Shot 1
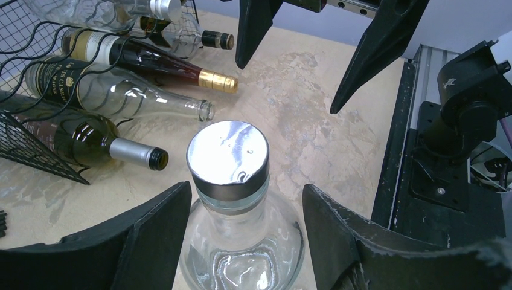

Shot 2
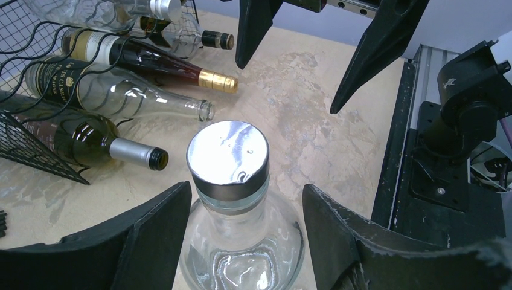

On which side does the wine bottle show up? left
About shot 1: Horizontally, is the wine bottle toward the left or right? left
